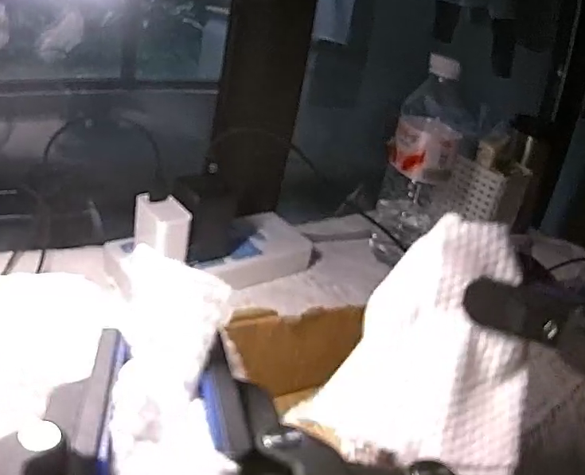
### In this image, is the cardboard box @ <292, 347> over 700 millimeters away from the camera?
no

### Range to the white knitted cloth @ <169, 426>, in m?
0.084 meters

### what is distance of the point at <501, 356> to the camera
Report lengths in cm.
17.9 centimeters

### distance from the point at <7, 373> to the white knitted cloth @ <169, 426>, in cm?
5.6 centimeters

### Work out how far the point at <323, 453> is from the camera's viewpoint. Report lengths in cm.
7.9 centimeters

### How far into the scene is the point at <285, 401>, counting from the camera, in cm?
32.2 centimeters

